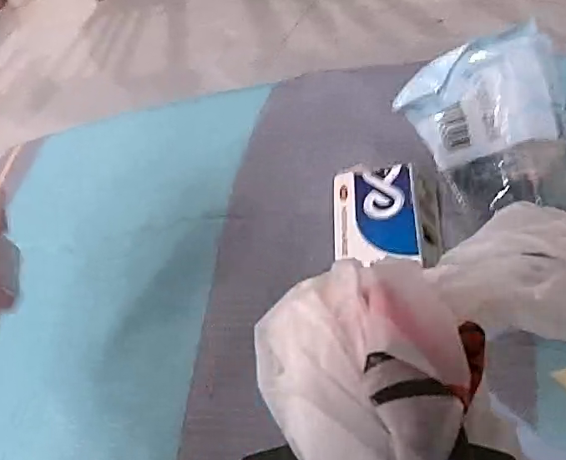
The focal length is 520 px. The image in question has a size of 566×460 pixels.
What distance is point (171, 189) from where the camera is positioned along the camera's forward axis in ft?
1.119

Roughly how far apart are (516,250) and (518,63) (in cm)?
12.1

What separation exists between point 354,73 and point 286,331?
28.0 centimetres

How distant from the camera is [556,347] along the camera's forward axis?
202 mm

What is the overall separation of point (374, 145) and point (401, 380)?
0.231m

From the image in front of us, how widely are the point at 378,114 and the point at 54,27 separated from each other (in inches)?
74.17

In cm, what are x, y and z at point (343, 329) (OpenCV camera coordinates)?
(1.2, 2.0, 10.1)

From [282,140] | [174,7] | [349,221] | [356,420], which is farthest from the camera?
[174,7]

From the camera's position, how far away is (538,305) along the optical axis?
0.368 feet

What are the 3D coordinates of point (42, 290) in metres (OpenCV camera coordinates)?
(-0.172, 0.038, 0.337)

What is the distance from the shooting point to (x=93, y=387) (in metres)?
0.273

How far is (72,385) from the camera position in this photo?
0.280m

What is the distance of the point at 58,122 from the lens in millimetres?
1208

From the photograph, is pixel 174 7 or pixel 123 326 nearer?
pixel 123 326

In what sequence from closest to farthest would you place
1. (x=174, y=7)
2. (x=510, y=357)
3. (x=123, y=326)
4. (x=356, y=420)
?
(x=356, y=420) < (x=510, y=357) < (x=123, y=326) < (x=174, y=7)

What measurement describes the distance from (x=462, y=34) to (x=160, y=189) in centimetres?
74.1

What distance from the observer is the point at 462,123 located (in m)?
0.206

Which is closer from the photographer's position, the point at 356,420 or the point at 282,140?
the point at 356,420

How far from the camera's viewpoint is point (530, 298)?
112 millimetres

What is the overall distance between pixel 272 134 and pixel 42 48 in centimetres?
169.8

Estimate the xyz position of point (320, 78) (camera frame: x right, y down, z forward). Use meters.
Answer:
(0.024, -0.108, 0.357)

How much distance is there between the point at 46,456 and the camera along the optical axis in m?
0.258

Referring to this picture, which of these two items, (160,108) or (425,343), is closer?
(425,343)
